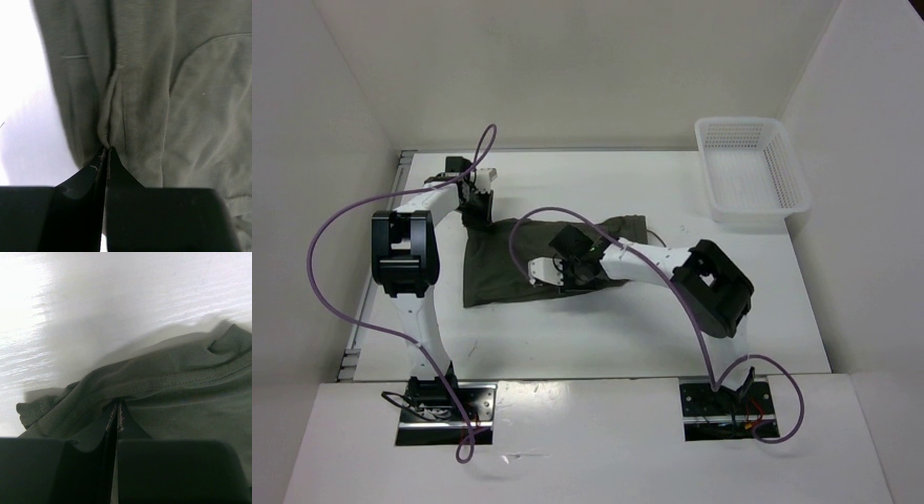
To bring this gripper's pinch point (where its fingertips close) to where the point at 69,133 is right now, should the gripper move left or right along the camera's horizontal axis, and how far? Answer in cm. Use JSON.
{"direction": "left", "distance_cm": 2.6}

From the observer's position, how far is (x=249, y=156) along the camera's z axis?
18.0cm

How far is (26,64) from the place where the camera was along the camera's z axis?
0.110 metres

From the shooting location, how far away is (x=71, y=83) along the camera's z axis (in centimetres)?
12.2

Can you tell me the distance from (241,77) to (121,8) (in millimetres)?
93

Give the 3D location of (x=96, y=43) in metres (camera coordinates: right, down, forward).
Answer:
(-0.017, -0.046, 0.114)

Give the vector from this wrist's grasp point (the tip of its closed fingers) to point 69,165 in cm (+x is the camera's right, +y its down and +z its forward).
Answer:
(-3.0, 1.3, 0.9)

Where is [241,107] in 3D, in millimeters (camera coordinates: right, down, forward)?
(86, -14, 157)

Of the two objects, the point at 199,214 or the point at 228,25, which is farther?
the point at 228,25

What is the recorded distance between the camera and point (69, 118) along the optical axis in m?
0.134

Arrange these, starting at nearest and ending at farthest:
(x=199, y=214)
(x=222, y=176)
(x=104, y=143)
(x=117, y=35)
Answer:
(x=199, y=214) → (x=117, y=35) → (x=104, y=143) → (x=222, y=176)

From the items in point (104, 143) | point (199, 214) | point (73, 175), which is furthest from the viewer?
point (104, 143)

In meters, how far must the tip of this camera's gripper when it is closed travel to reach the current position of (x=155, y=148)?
0.034

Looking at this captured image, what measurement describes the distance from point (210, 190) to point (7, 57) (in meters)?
0.115

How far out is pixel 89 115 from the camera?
0.133m

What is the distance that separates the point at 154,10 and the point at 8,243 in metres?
0.119

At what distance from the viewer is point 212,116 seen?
152 millimetres

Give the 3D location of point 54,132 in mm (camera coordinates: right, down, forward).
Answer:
(-49, 4, 138)

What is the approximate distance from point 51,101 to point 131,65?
0.054 m

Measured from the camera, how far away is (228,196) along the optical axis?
198mm

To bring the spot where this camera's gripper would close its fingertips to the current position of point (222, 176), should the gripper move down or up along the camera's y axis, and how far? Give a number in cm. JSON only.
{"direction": "down", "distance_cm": 2.6}

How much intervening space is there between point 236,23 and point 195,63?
3.2cm

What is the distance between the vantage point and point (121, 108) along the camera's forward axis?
0.438 feet

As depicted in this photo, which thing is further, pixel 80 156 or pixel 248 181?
pixel 248 181

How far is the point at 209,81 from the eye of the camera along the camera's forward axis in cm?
14.0

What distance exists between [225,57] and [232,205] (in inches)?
5.69

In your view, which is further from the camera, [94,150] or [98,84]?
[94,150]
